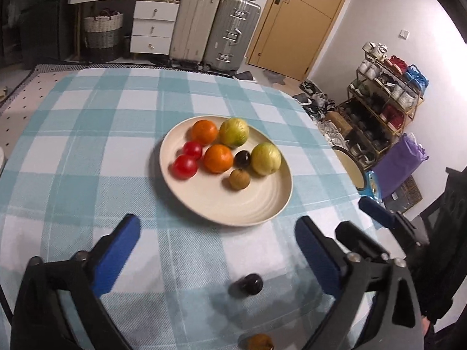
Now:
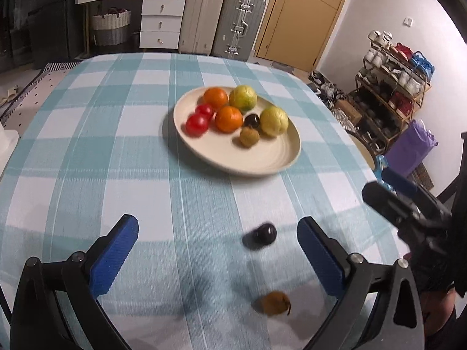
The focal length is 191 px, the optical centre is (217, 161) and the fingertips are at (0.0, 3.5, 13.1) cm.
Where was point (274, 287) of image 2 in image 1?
[259, 330]
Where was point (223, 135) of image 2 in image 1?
[212, 176]
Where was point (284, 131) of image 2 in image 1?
[276, 170]
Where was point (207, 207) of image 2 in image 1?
[195, 258]
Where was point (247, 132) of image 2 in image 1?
[237, 175]
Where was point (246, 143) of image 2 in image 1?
[236, 187]
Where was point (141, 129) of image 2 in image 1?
[126, 168]
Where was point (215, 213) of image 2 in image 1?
[203, 264]
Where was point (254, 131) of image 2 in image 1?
[244, 174]
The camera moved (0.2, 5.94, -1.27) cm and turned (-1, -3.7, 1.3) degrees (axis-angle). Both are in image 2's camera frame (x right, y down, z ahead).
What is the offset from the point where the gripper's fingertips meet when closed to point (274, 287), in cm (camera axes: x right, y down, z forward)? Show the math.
Match in image 1: (259, 330)
Lens distortion: too large to triangulate
Depth by eye ≈ 17.4 cm
Right of the camera ≈ 6.5 cm
Down from the camera ≈ 14.3 cm
Offset = (right, down, depth) - fingertips = (6.5, 14.3, 17.4) - (0.0, 3.5, 13.1) = (6.5, 10.8, 4.3) cm
Between the fingers? no
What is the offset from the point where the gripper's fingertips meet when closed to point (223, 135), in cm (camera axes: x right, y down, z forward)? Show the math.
Match in image 1: (212, 176)
Lens distortion: small
Corrected for the turn = (212, 176) rotated by (1, 3.7, -1.3) degrees = (225, 173)
Shift in y = 173 - 135 = 38 px
Pixels from centre = 173 - 161 = 12 px
Depth = (focal length · move down - pixels from centre · move ahead) / shift = (191 · 5.94 - 12 · (-1.27)) / 38 = (1134.54 - (-15.24)) / 38 = 1149.78 / 38 = 30.3 cm
Right of the camera = (x - centre x) · depth / focal length = (223 - 217) · 30.3 / 191 = 1.0 cm
Down from the camera = (y - centre y) · depth / focal length = (135 - 161) · 30.3 / 191 = -4.1 cm
Offset = (right, down, depth) - fingertips = (1.0, -4.1, 30.3) - (0.0, 3.5, 13.1) = (1.0, -7.6, 17.2) cm
Between the fingers? no
